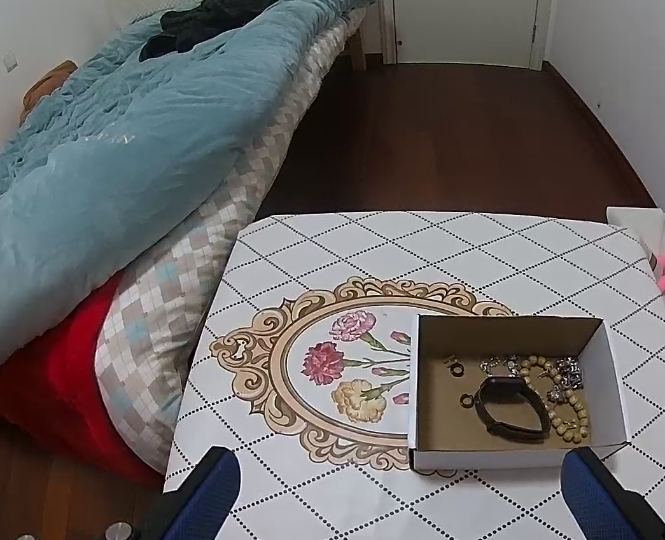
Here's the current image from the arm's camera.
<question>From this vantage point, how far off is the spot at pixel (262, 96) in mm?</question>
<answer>653 mm</answer>
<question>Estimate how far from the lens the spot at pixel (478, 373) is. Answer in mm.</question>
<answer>345 mm</answer>
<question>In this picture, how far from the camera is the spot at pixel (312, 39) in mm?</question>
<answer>1070 mm</answer>
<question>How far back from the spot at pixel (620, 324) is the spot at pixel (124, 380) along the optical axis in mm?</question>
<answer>53 mm</answer>
